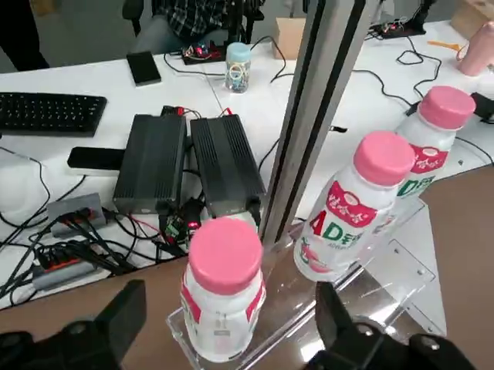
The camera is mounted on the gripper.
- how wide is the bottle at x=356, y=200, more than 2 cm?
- yes
